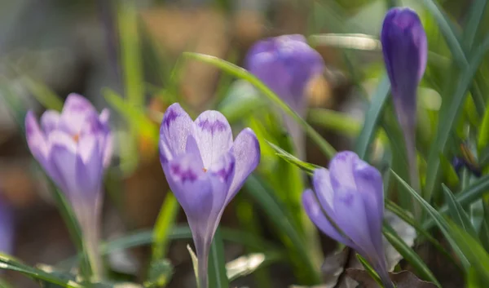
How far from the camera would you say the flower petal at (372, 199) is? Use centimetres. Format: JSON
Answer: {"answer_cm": 32.6}
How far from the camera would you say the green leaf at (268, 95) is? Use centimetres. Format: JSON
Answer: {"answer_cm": 40.7}
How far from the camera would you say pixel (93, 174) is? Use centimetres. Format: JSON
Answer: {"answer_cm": 40.6}
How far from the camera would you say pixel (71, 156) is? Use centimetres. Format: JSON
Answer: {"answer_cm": 39.9}
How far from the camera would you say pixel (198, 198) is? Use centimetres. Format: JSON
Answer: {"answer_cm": 32.6}
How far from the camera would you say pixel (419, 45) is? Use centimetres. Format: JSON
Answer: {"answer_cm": 36.6}
